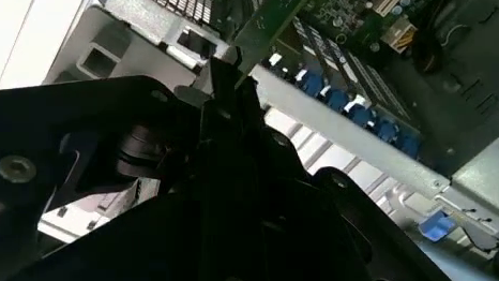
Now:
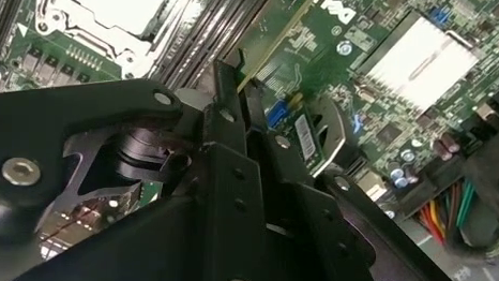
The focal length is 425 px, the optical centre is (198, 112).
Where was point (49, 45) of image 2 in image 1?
out of view
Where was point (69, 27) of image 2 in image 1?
out of view
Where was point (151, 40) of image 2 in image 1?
out of view
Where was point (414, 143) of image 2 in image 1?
out of view
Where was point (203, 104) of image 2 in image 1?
moved
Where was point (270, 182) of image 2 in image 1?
on the gripper
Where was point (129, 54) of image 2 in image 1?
out of view
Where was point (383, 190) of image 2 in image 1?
out of view
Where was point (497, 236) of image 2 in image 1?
out of view
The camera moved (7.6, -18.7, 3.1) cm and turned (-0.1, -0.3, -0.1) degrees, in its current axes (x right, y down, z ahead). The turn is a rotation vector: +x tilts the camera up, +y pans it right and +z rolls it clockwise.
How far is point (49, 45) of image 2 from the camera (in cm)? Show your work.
Same point in image 1: out of view, so can't triangulate
Depth ≈ 24.6 cm
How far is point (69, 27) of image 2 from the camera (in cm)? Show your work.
Same point in image 1: out of view, so can't triangulate
Depth ≈ 23.6 cm
